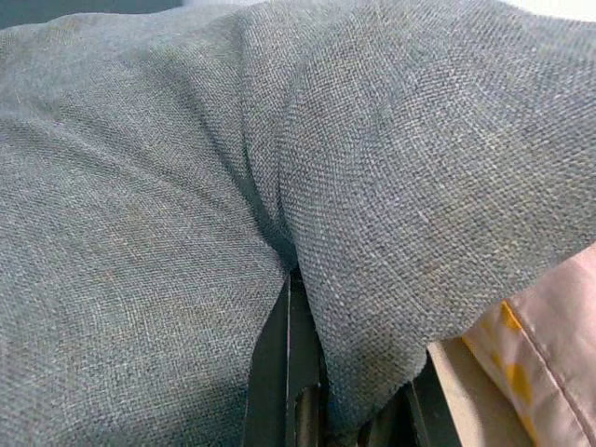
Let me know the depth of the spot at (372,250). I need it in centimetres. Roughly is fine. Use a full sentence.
The spot at (372,250) appears at a camera distance of 6 cm.

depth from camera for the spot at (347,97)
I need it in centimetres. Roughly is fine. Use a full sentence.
The camera sees the spot at (347,97) at a depth of 8 cm.

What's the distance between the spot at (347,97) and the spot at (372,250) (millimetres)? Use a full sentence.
The Euclidean distance from the spot at (347,97) to the spot at (372,250) measures 35 mm.

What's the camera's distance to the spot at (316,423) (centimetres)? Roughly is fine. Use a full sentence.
Seen from the camera, the spot at (316,423) lies at a depth of 6 cm.

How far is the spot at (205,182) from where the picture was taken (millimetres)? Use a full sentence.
The distance between the lens and the spot at (205,182) is 110 mm.

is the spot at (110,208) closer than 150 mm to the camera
Yes.

